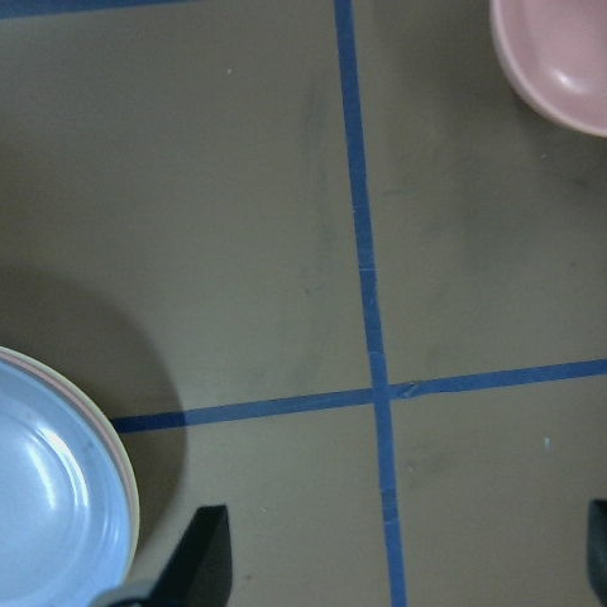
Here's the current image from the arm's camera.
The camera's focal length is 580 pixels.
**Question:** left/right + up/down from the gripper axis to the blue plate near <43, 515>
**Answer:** 0.204 m left, 0.086 m down

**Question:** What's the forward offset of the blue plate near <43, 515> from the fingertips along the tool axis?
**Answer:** 0.184 m

